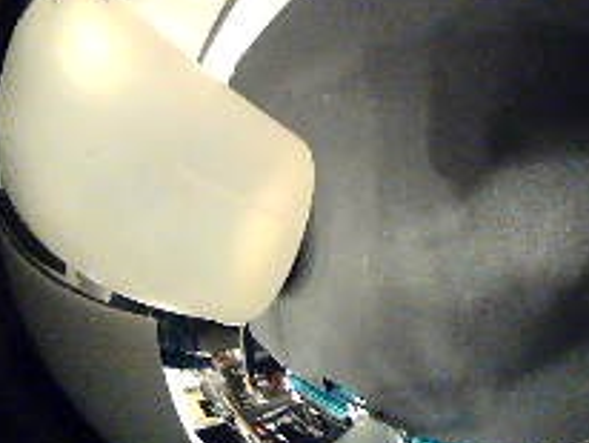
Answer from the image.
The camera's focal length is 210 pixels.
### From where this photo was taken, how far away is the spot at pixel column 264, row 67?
about 48.5 centimeters

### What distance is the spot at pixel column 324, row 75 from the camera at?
about 27.9 centimeters

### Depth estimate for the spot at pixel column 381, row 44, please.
about 18.9 centimeters

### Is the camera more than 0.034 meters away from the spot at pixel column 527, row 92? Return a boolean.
true

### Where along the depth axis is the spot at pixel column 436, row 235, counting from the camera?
about 16.1 centimeters

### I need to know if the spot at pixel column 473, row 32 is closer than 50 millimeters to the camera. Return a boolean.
false

